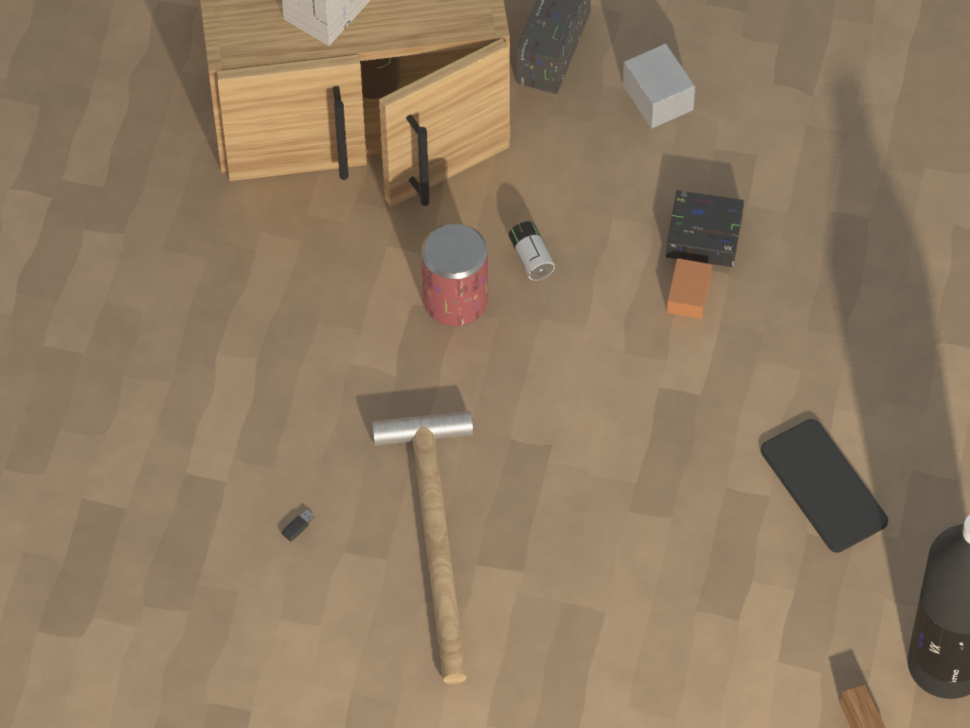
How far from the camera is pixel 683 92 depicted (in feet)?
14.085

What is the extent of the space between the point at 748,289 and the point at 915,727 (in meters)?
0.573

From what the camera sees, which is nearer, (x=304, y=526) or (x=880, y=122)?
(x=304, y=526)

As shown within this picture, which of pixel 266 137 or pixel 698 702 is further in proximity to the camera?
pixel 266 137

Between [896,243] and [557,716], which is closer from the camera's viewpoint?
[557,716]

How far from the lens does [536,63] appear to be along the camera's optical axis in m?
4.310

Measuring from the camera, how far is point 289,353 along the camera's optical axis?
13.685ft

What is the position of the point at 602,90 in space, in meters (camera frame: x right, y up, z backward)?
(0.140, 0.323, -4.353)

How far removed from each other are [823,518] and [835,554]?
42 mm

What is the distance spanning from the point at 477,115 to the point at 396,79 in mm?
148

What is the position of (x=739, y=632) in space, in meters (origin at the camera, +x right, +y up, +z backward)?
(0.276, -0.291, -3.986)

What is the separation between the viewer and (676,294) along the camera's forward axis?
417.7cm

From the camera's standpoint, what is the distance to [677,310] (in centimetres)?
418.5

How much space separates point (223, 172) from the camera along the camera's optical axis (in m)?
4.295

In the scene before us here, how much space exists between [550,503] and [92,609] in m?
0.517

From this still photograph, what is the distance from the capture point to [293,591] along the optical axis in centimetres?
401.6

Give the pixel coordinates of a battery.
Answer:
(531, 250)

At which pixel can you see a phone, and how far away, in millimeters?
(824,485), 4069 millimeters

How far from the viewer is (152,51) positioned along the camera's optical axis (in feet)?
14.391
